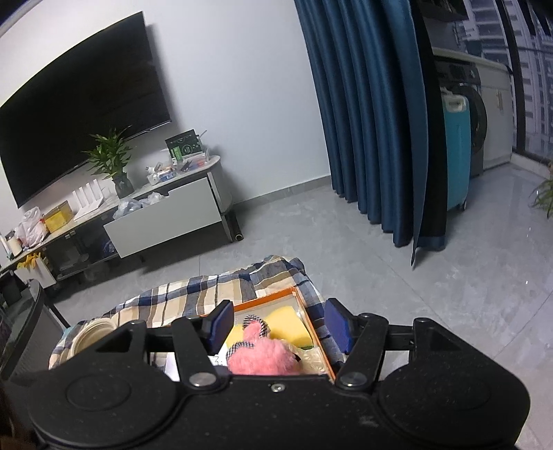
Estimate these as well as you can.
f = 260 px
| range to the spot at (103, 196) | 1.392 m |
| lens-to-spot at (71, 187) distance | 1.321 m |
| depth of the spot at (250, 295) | 0.435 m |
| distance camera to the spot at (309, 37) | 1.116 m |
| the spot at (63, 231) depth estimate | 1.155 m |
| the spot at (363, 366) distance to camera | 0.062 m |
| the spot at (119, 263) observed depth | 1.565 m |
